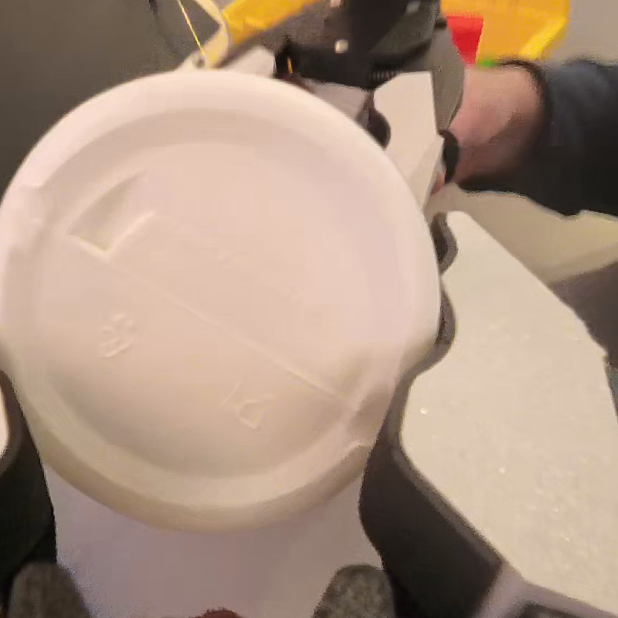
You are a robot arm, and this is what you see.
How far is pixel (204, 610) from where the picture was taken? Give it in inches. Answer in JSON.
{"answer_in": 15.7}
Of pixel (551, 173) and pixel (456, 378), which is a longer way from the camera? Answer in JSON.
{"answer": "pixel (551, 173)"}
How far into the scene is pixel (539, 257), counting from the camera? Give it in inches. Answer in JSON.
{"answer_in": 21.5}
Estimate depth: pixel (246, 526). Give it in inches. Answer in JSON.
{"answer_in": 3.9}
How far away does pixel (524, 342) sit from the point where this was shot? Give it in inches. Answer in JSON.
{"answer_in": 3.8}
